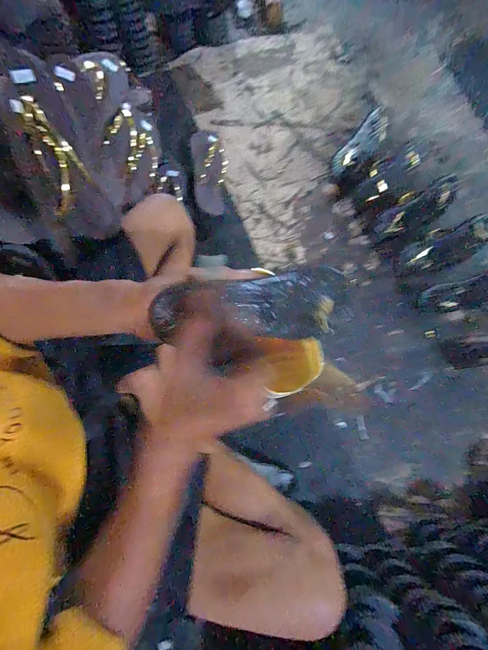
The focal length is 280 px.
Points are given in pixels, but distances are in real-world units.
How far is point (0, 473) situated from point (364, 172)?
800 millimetres

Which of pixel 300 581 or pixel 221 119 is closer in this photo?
pixel 300 581

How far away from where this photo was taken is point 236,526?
36.3cm

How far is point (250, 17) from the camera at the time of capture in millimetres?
820

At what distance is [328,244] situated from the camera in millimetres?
635

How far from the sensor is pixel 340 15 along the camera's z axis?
82.3 centimetres

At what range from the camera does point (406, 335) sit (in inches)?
22.66

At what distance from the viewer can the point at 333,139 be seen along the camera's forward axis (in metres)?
0.707

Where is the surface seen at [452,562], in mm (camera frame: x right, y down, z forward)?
(301, 344, 398)

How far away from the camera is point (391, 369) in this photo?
0.556m

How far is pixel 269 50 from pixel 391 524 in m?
1.156

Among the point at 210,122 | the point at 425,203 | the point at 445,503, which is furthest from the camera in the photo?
the point at 210,122

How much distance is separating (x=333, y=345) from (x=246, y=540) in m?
0.372

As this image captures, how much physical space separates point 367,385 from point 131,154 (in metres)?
0.645

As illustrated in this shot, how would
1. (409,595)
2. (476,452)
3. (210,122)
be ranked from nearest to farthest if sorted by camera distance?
(409,595)
(476,452)
(210,122)

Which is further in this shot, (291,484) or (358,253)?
(358,253)

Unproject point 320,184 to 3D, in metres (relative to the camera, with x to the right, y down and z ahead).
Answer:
(0.188, -0.342, 0.672)

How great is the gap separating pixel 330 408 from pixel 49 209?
605 mm

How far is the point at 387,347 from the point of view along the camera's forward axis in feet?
1.887

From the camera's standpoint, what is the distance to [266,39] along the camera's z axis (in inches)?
30.41

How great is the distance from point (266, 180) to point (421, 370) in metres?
0.557

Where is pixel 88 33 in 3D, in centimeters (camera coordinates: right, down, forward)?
(-39.2, -73.4, 69.3)
